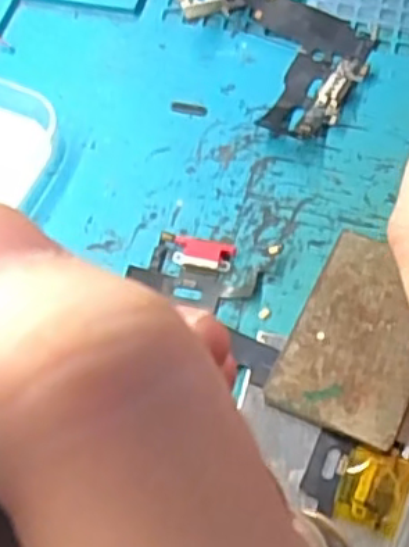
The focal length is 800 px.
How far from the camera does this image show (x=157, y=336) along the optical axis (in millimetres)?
71

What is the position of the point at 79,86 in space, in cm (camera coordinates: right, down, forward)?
(-4.5, -6.7, 28.4)

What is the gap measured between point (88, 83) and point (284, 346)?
0.123 meters

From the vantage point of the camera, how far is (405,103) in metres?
0.270

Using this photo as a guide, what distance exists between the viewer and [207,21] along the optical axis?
29.6 cm

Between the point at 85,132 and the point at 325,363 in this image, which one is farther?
the point at 85,132

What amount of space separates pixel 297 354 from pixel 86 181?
0.092 metres

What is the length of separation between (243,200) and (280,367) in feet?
0.196

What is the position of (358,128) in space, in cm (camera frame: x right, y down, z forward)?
(5.2, -4.9, 26.7)

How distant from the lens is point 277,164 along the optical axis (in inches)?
10.29

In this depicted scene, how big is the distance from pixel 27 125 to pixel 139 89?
0.135 feet

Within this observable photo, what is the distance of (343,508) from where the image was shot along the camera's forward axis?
0.207m

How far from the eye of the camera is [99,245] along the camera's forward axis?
0.251 metres

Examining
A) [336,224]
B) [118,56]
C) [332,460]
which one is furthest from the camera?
[118,56]

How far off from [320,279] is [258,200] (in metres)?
0.036

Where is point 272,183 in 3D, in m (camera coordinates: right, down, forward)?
(0.022, -0.029, 0.259)

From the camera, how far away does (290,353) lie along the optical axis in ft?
0.739

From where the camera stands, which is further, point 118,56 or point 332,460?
point 118,56

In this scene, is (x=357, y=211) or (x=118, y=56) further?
(x=118, y=56)

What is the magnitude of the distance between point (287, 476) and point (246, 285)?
2.28 inches

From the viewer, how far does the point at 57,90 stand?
0.931 feet

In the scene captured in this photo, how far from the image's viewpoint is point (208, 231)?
9.90 inches

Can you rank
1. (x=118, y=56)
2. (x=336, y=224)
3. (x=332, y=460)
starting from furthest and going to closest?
(x=118, y=56) → (x=336, y=224) → (x=332, y=460)
